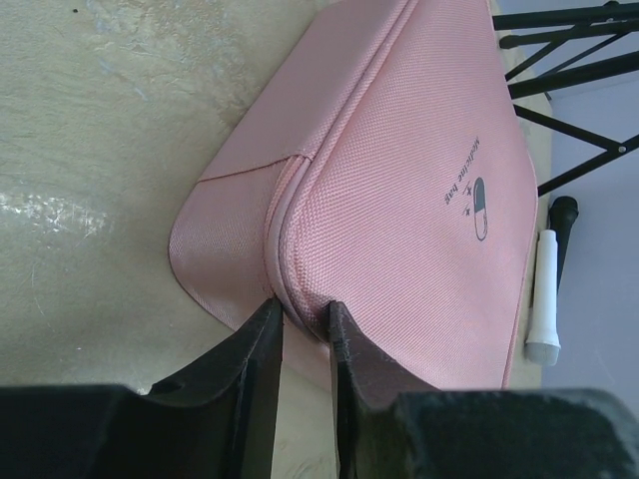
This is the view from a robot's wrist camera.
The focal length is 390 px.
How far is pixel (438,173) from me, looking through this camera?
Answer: 212 mm
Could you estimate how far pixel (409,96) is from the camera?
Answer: 191 mm
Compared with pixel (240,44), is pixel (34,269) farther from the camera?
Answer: No
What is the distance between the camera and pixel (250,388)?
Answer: 74 mm
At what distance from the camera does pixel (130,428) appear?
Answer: 34 mm
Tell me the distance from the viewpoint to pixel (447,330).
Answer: 221 mm
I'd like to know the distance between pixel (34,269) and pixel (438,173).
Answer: 194 mm
